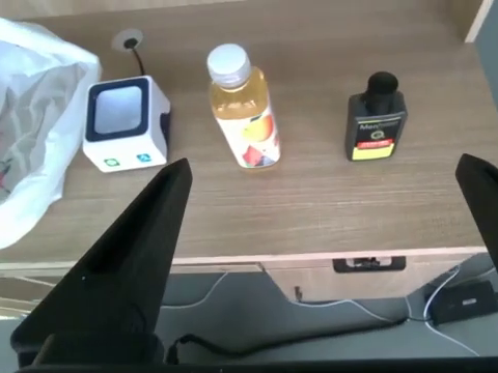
Quick check: width of the nearby black bottle? Use a full sentence.
From the image, the width of the nearby black bottle is estimated at 6.2 cm.

